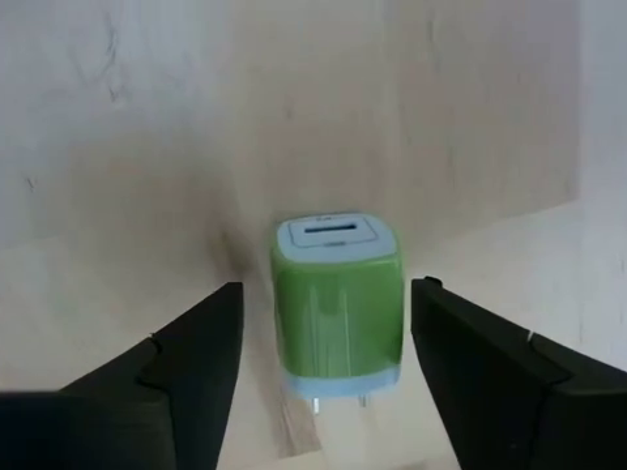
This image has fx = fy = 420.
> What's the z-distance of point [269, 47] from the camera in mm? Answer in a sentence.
The distance between the camera and point [269, 47] comes out to 100 mm.
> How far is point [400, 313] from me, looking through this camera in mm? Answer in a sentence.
The estimated depth of point [400, 313] from the camera is 97 mm.
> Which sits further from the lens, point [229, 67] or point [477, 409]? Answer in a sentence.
Of point [477, 409] and point [229, 67], the camera is farther from point [229, 67].
